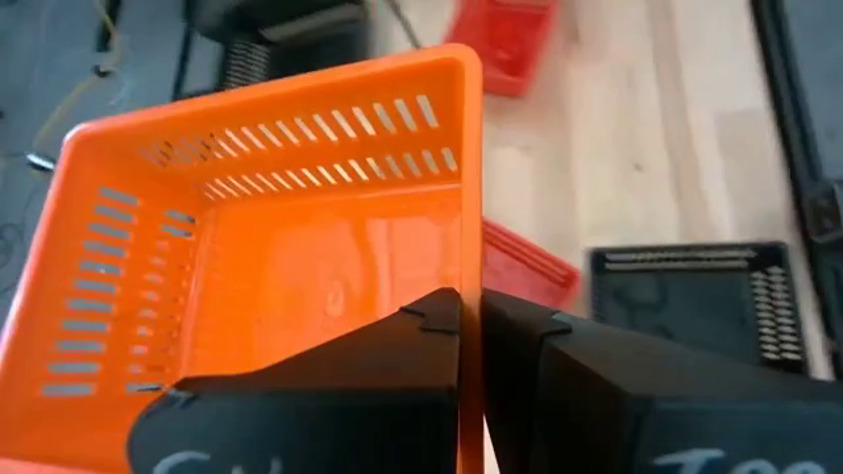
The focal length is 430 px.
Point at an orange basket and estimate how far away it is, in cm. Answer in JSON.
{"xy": [261, 211], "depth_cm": 21.7}
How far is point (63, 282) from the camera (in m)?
0.172
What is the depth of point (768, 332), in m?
0.373
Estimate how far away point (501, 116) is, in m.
0.534
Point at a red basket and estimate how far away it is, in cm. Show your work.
Pixel: (502, 26)
Edge pixels: (454, 22), (540, 52)
Size in pixels = √((540 − 454)² + (52 − 22)²) = 91 px
True size ≈ 12.4 cm
Depth = focal length × true size ÷ size in pixels = 430 × 12.4 ÷ 91 = 58.6 cm
